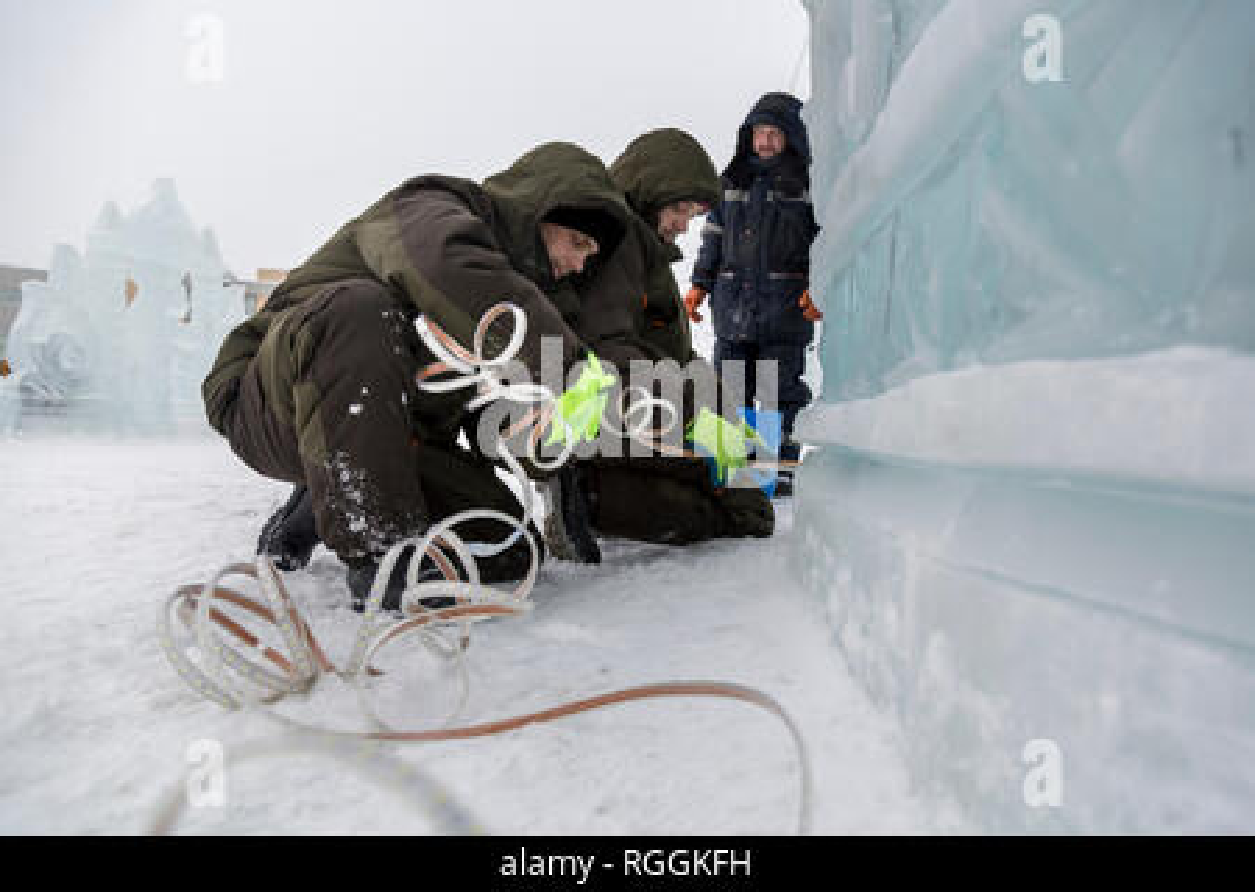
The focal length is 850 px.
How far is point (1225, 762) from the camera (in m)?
0.717
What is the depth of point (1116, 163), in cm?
80.7
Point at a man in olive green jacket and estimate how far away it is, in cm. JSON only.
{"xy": [369, 349], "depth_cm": 159.5}
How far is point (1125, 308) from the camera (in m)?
0.799
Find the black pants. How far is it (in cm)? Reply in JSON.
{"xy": [358, 427], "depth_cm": 155.8}
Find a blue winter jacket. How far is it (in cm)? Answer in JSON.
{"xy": [762, 235], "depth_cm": 388.1}
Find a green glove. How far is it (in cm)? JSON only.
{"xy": [581, 408], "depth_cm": 160.6}
